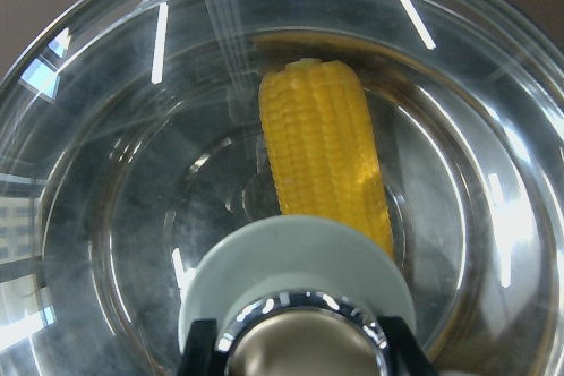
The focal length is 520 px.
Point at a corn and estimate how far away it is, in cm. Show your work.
Location: (314, 108)
Edge pixels: (273, 172), (375, 152)
Apparent size = √((375 − 273)² + (172 − 152)²) = 104 px
Actual size ≈ 4.7 cm
Depth = focal length × actual size ÷ apparent size = 520 × 4.7 ÷ 104 = 23.5 cm
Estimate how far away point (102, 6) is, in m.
0.196
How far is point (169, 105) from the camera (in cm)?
25.7
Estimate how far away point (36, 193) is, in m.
0.225
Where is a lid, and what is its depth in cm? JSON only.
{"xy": [114, 159], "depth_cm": 25.7}
